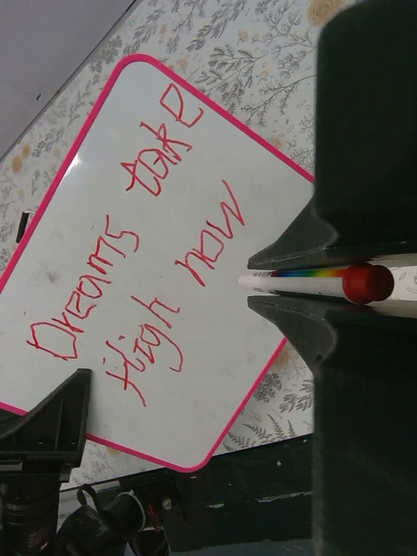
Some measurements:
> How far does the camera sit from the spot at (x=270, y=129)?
approximately 445 millimetres
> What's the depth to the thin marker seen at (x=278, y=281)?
approximately 123 millimetres
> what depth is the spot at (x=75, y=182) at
approximately 296 millimetres
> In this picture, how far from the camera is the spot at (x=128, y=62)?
approximately 282 millimetres
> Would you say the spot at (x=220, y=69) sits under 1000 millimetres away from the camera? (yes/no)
yes
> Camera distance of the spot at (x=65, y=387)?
approximately 325 millimetres
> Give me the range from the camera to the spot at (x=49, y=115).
approximately 668 millimetres
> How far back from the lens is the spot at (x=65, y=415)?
approximately 328 millimetres
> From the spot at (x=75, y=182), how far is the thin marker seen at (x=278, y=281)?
approximately 240 millimetres
